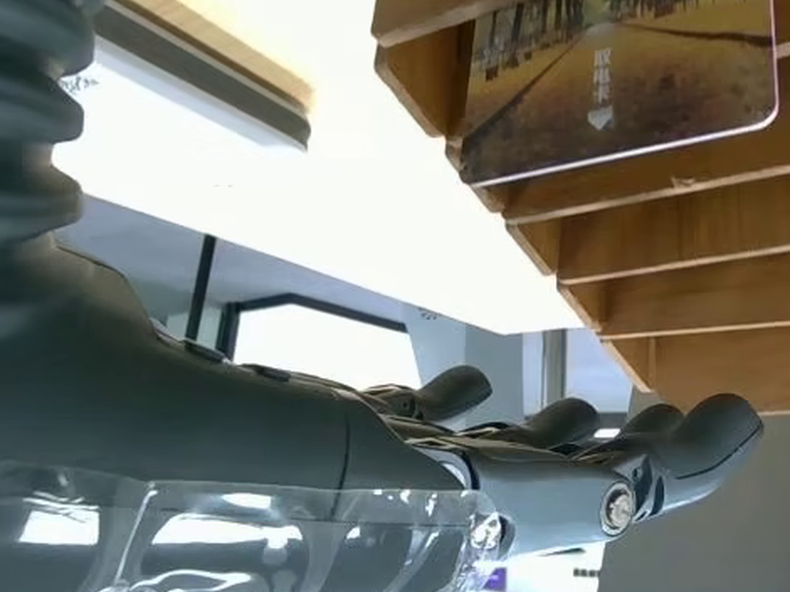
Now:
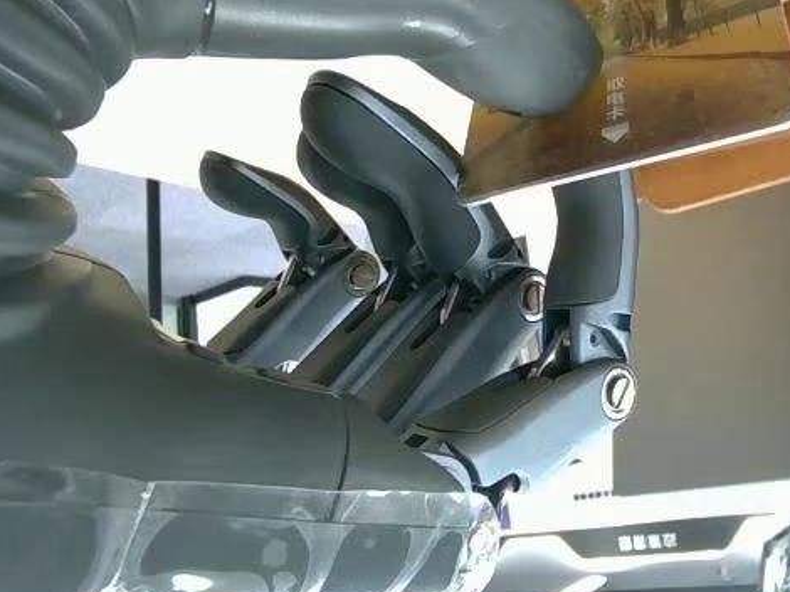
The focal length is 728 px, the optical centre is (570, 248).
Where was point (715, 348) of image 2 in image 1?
[717, 535]
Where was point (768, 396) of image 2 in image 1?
out of view
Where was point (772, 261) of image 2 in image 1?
out of view
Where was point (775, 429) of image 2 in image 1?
out of view
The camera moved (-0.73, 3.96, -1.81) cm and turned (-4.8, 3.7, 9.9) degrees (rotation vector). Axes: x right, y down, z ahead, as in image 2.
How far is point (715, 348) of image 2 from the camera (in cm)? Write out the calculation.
In image 1: (717, 535)
Lens distortion: small
Without the rotation = (717, 535) rotated by (4.8, -3.7, -9.9) degrees = (705, 440)
Shift in y = 440 − 348 = 92 px
Pixels from centre = 440 − 248 = 192 px
Depth = (focal length × move down − pixels from centre × move ahead) / shift = (728 × 3.96 − 192 × (-1.81)) / 92 = (2882.88 − (-347.52)) / 92 = 3230.4 / 92 = 35.1 cm
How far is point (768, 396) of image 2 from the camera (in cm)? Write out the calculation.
In image 1: out of view, so can't triangulate
Depth ≈ 32.3 cm
